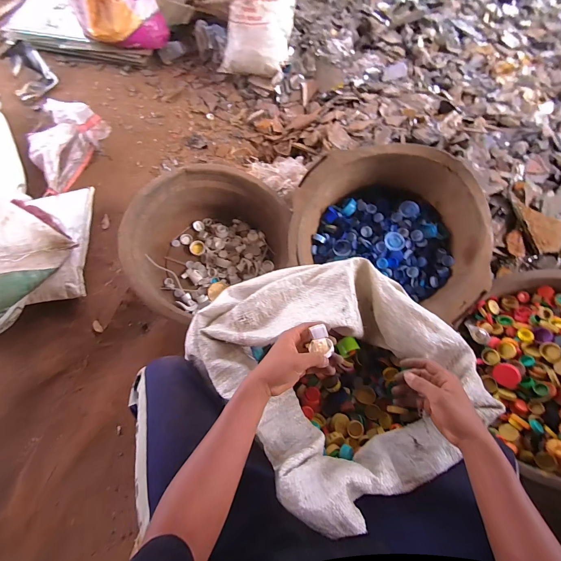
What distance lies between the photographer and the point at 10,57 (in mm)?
1617

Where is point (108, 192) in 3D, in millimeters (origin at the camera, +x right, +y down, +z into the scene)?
(-740, -381, 1332)

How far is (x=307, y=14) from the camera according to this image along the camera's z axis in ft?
5.366

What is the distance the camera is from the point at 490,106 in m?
1.277

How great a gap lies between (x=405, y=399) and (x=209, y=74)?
69.17 inches

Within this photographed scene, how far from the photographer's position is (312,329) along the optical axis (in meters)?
0.500

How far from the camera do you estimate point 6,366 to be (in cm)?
100.6

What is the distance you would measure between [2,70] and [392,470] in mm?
2385

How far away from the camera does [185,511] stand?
36.4 cm

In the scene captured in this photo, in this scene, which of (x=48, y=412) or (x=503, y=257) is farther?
(x=503, y=257)

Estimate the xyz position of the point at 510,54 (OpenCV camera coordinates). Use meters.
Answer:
(1.040, -1.024, 1.398)

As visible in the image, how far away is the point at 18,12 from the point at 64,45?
436 mm

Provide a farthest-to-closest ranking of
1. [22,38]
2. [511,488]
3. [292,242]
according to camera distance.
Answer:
[22,38] → [292,242] → [511,488]

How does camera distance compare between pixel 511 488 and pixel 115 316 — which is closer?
pixel 511 488

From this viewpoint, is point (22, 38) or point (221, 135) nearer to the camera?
point (221, 135)

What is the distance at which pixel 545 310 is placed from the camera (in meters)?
0.834

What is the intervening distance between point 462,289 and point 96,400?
1.170 m

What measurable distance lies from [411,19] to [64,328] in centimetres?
208.6

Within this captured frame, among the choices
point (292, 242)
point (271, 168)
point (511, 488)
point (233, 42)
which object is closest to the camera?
point (511, 488)

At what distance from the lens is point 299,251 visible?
945 mm

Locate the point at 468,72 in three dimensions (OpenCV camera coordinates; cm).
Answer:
(85.2, -94.4, 140.3)

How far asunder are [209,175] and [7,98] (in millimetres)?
1346

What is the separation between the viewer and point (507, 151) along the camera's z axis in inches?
44.86
